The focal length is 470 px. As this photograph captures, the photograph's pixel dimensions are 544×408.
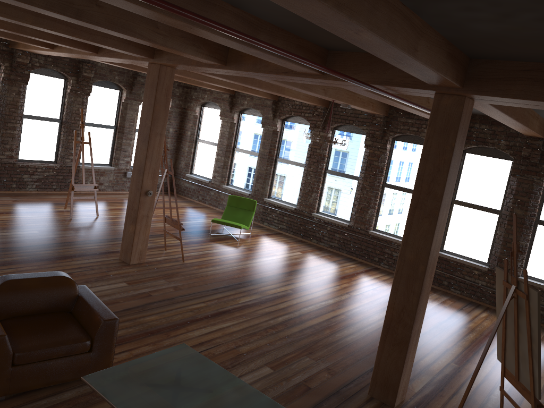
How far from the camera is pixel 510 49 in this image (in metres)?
3.57

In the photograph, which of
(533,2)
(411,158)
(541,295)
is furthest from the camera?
(411,158)

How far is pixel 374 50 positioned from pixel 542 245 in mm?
6710

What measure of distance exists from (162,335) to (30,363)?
1632 millimetres

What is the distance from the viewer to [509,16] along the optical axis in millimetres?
2790

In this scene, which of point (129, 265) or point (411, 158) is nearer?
point (129, 265)

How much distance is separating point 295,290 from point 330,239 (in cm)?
328

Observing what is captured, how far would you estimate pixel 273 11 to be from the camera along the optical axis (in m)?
3.77

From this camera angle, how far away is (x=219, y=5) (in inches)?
145

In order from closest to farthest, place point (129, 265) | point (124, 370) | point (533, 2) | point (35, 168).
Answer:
point (533, 2)
point (124, 370)
point (129, 265)
point (35, 168)

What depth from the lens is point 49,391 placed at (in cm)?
392

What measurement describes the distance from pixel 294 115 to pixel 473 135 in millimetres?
4110

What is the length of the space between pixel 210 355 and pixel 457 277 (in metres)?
5.67

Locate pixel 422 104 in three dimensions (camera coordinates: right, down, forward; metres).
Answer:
(2.33, -1.21, 7.29)

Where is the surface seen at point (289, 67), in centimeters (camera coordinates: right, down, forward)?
(18, -120, 492)

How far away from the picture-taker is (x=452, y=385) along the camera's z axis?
5.33m

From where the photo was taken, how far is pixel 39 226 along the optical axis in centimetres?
838

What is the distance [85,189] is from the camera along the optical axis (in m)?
9.44

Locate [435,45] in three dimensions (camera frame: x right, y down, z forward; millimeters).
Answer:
(1208, -1005, 3470)

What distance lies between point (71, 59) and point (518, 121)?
365 inches

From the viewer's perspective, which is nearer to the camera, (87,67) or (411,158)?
(411,158)

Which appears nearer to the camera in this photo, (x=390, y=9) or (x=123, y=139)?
(x=390, y=9)

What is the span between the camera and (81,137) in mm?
9508
